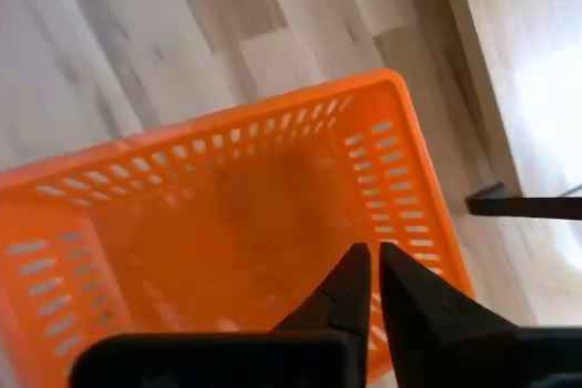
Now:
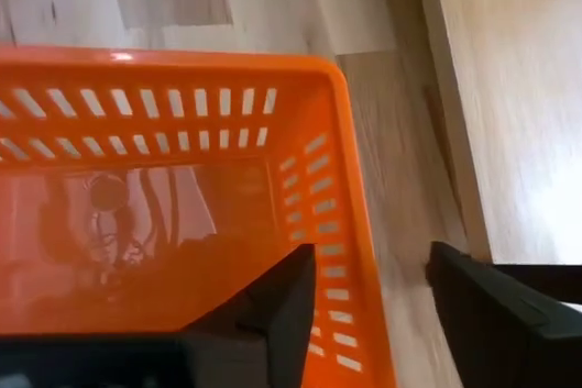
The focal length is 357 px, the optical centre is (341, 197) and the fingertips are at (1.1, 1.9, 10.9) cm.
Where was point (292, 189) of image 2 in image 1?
[360, 158]
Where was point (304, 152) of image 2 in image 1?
[371, 133]
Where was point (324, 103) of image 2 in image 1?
[388, 99]
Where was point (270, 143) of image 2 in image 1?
[334, 127]
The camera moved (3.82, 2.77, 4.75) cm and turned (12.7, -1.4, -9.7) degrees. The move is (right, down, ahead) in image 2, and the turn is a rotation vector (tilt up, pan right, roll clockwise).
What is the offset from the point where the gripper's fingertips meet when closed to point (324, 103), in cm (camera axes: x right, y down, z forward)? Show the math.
Match in image 1: (388, 99)
Lens distortion: small
With the camera's turn undone = (388, 99) rotated by (-12.7, 1.4, 9.7) degrees = (404, 190)
Shift in y = 190 - 103 = 87 px
Pixels from centre = 190 - 197 = -7 px
Depth = (focal length · move down - pixels from centre · move ahead) / shift = (357 · 2.77 - (-7) · 4.75) / 87 = (988.89 - (-33.25)) / 87 = 1022.14 / 87 = 11.7 cm
Right of the camera = (x - centre x) · depth / focal length = (324 - 341) · 11.7 / 357 = -0.6 cm
Down from the camera = (y - centre y) · depth / focal length = (103 - 197) · 11.7 / 357 = -3.1 cm
From the fingertips = (right, down, depth) - fingertips = (-0.6, -3.1, 11.7) - (1.1, 1.9, 10.9) = (-1.7, -5.0, 0.8) cm
Would closing now pinch that exact spot? no
